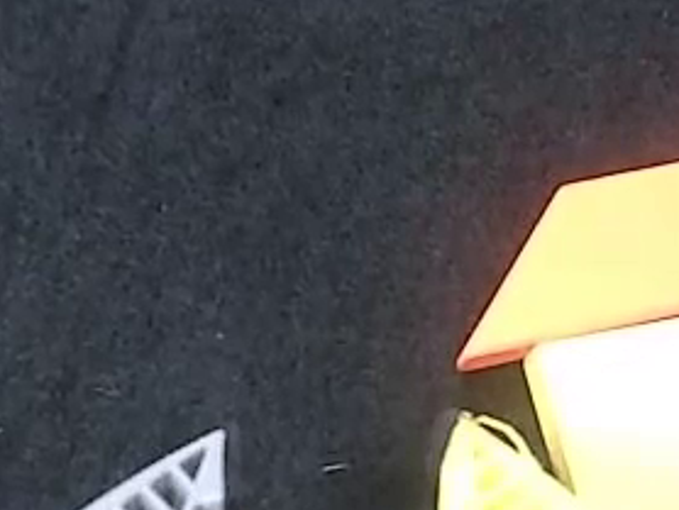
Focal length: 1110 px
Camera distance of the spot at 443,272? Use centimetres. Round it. 18 cm
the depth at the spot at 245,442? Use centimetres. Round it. 17 cm
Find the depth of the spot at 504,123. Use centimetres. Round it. 19 cm
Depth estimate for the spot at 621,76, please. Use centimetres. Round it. 20 cm
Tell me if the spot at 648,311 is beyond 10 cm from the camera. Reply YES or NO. YES
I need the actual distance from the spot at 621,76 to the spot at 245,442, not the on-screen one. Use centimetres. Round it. 9 cm
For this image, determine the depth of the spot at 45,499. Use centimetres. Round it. 16 cm
